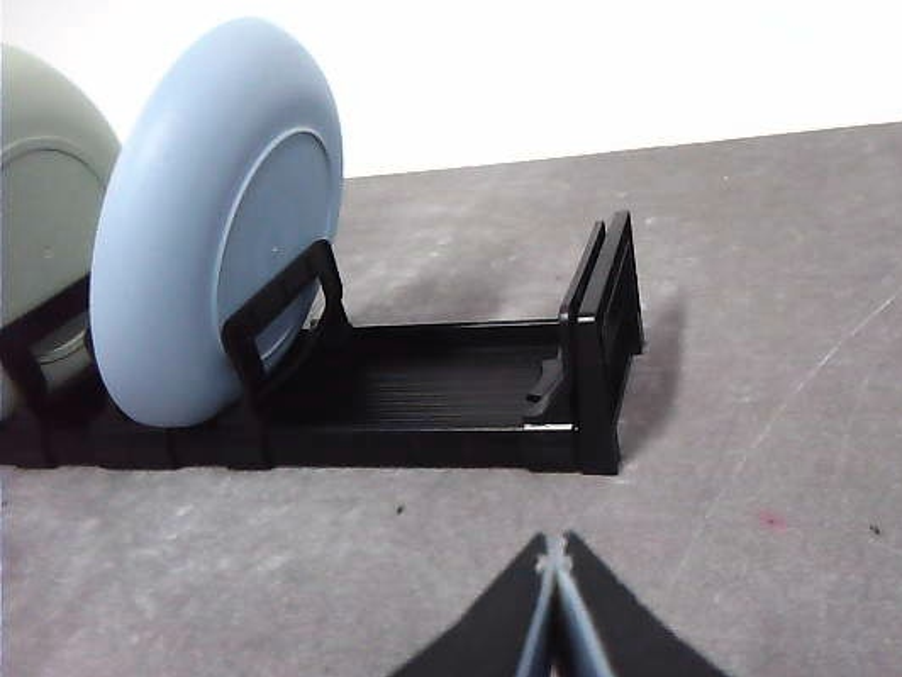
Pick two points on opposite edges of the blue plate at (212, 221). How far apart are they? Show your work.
Actual size: about 17.6 cm
Opposite edges: (108, 393), (307, 53)
Apparent size = sqrt((307 - 108)^2 + (393 - 53)^2) = 394 px
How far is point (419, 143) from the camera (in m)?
0.792
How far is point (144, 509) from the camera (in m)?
0.369
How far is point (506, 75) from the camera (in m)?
0.743
